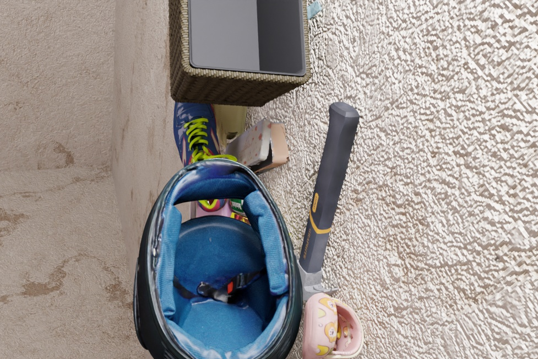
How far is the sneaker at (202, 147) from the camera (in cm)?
94.0
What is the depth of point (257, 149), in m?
0.90
